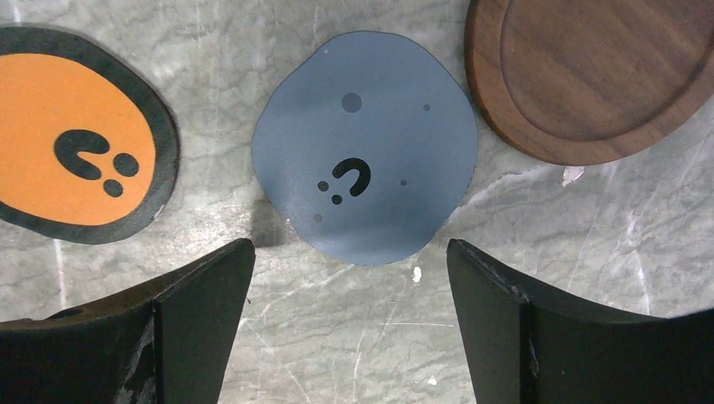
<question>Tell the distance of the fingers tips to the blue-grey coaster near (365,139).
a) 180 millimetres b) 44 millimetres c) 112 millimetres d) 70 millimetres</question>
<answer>b</answer>
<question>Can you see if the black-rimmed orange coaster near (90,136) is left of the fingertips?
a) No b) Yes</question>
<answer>b</answer>
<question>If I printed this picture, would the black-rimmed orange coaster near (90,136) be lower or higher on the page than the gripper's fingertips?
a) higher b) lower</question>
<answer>a</answer>
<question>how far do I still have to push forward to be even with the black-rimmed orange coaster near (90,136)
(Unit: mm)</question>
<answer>22 millimetres</answer>
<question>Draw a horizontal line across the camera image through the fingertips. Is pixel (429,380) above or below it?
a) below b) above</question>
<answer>a</answer>
